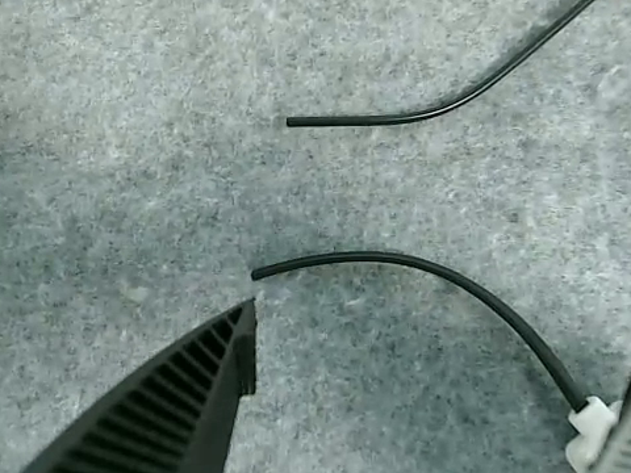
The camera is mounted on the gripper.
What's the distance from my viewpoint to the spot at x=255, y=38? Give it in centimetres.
That's 22.1 centimetres.

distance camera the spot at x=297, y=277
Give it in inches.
The camera is 8.1 inches from the spot at x=297, y=277.

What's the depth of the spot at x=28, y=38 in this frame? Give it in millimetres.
Roughly 226 millimetres from the viewpoint.

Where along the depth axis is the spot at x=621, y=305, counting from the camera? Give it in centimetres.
Around 20.0 centimetres.

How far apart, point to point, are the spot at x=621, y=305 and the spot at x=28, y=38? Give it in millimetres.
It's about 234 millimetres.

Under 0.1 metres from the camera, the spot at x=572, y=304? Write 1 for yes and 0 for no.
0

